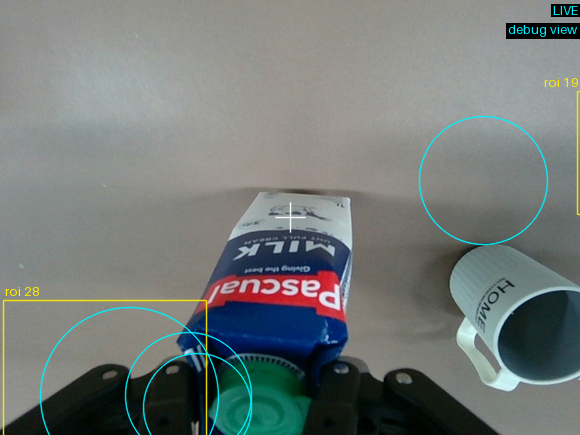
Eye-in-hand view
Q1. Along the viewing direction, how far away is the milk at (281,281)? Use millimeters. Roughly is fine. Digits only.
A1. 132

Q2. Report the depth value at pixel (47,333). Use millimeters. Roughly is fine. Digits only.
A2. 385

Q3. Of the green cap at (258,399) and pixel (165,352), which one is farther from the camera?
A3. pixel (165,352)

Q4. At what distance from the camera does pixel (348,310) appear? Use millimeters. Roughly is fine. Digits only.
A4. 358

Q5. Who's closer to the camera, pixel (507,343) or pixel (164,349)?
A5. pixel (507,343)

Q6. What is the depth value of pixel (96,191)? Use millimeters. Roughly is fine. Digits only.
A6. 336

